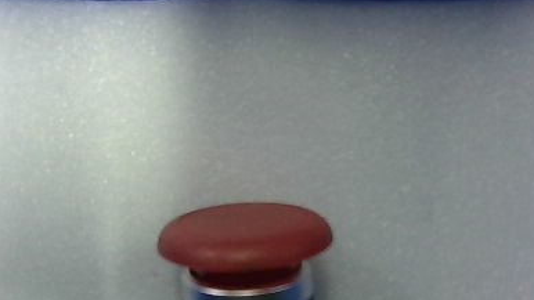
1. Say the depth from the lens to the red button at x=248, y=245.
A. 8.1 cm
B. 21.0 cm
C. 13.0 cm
C
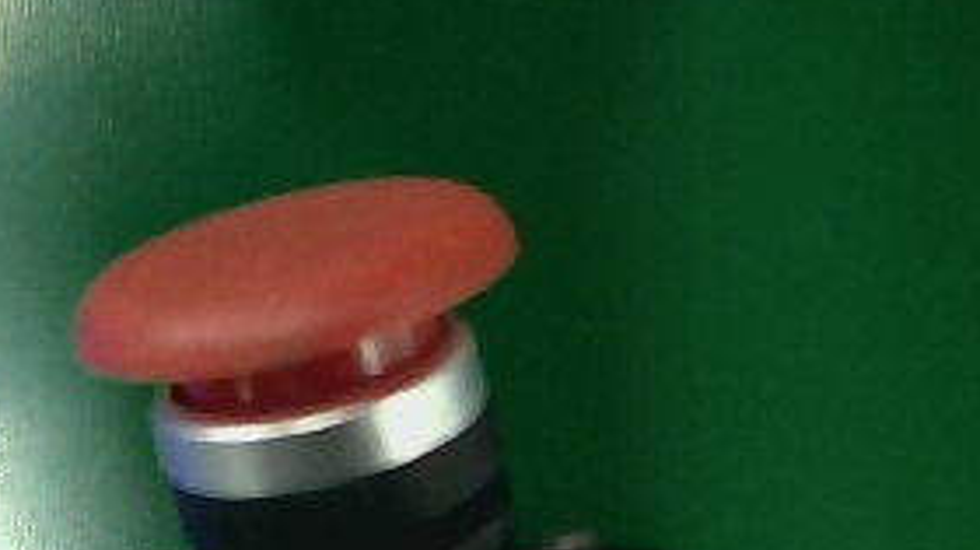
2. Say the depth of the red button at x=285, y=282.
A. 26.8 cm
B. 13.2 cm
B
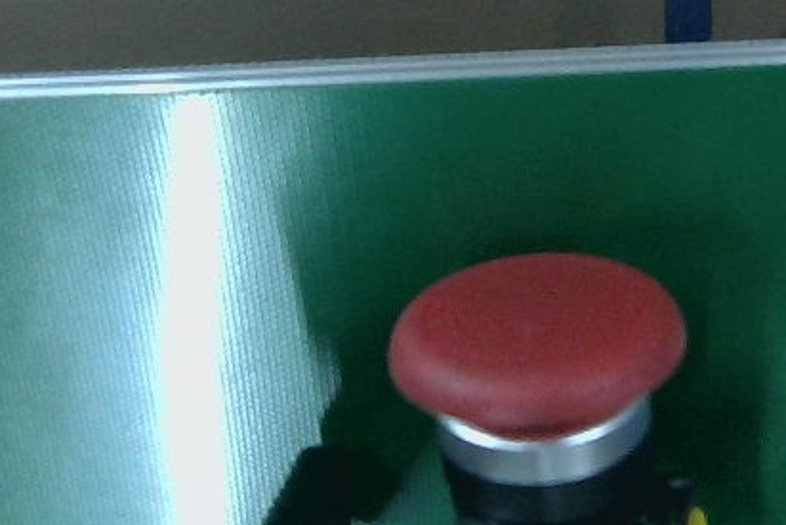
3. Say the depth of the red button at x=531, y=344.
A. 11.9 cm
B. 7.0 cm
A
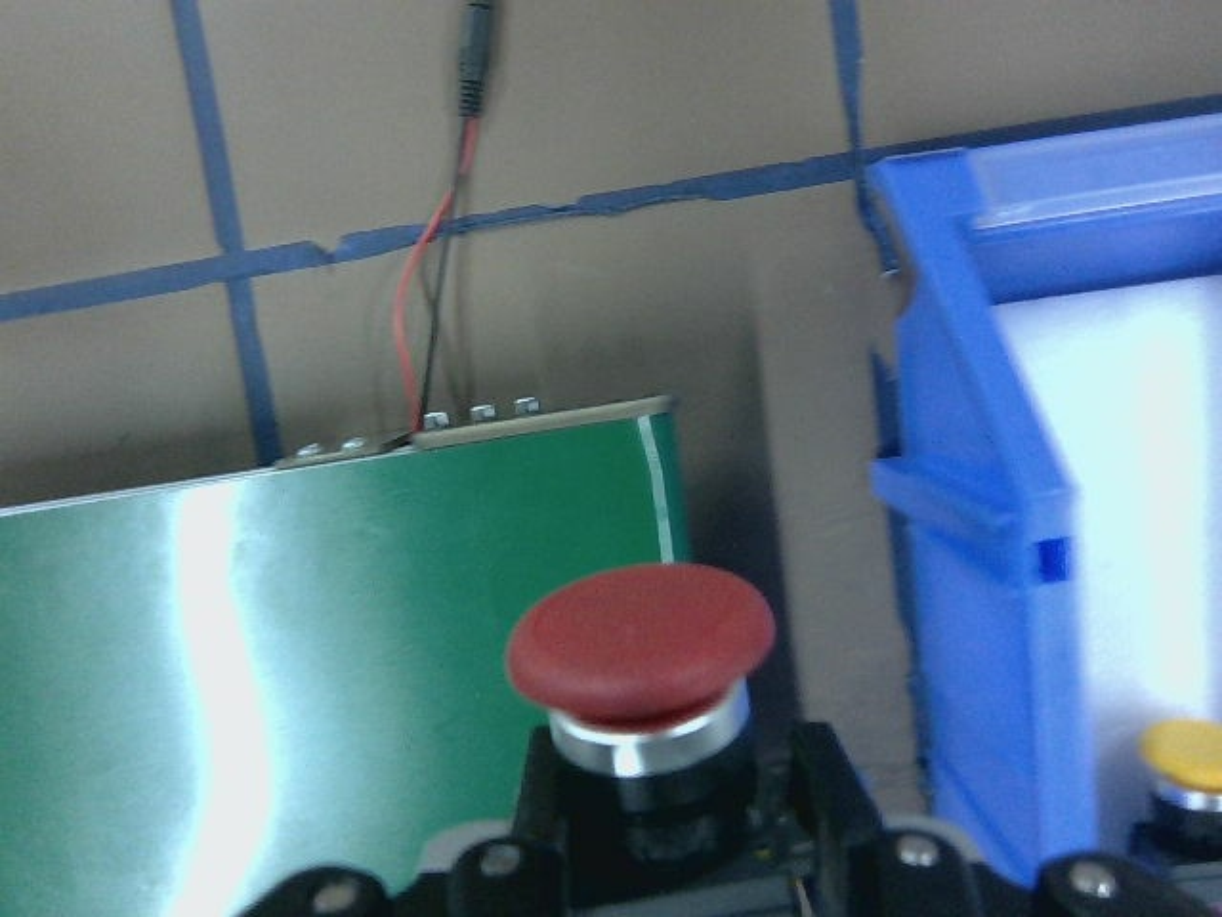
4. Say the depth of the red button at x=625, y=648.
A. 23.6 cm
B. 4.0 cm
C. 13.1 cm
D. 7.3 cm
C
